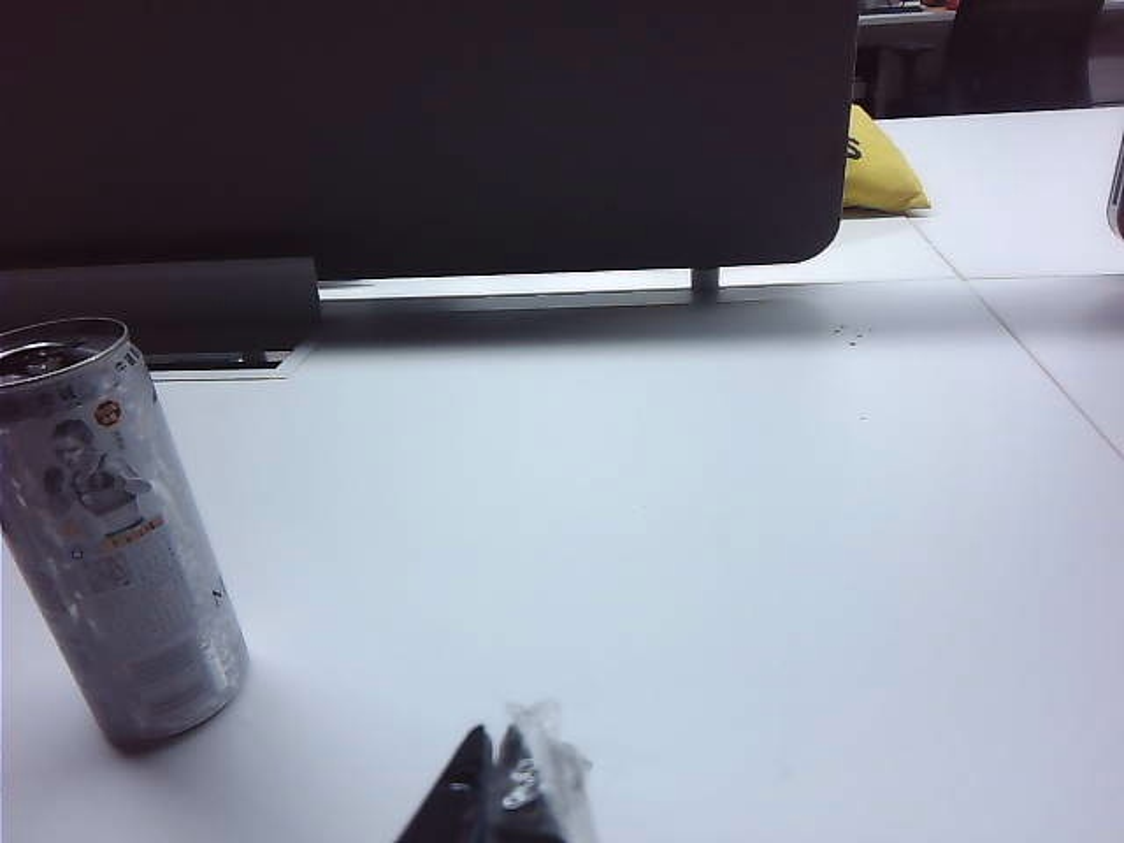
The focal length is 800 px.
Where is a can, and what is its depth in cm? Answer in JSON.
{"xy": [116, 529], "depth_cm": 25.2}
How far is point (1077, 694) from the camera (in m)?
0.280
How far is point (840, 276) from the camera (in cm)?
66.5
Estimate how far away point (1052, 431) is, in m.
0.433
